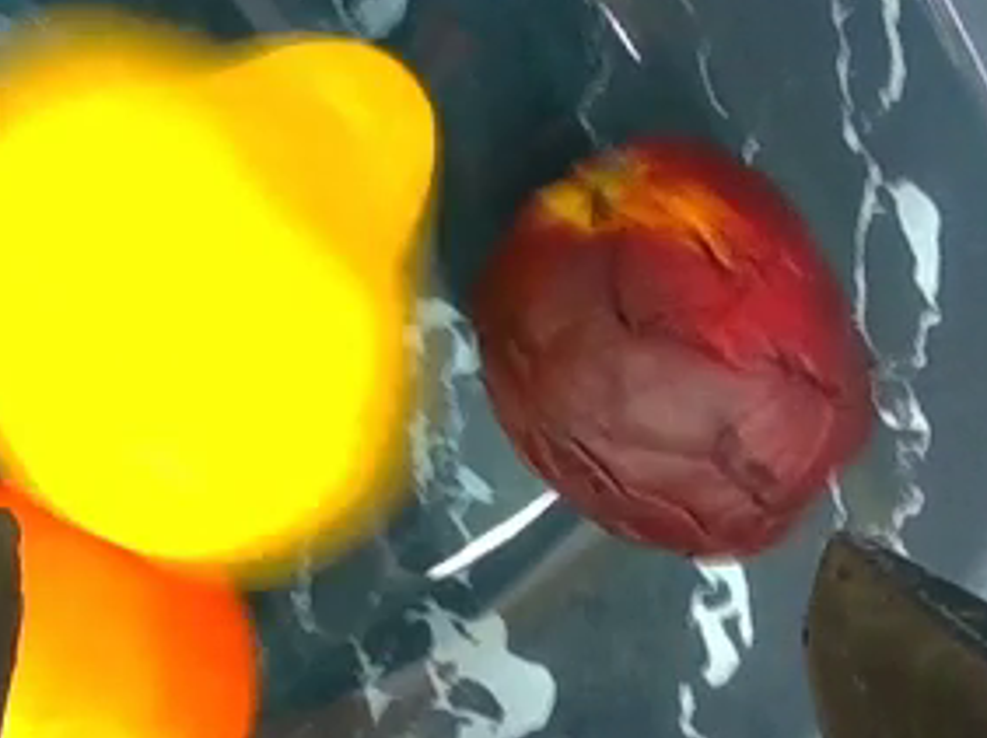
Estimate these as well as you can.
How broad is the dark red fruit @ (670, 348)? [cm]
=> 6.5cm
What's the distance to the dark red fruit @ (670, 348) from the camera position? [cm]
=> 20.9cm
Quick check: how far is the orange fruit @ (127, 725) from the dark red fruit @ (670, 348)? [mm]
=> 102mm
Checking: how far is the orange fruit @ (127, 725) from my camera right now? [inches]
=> 8.3in
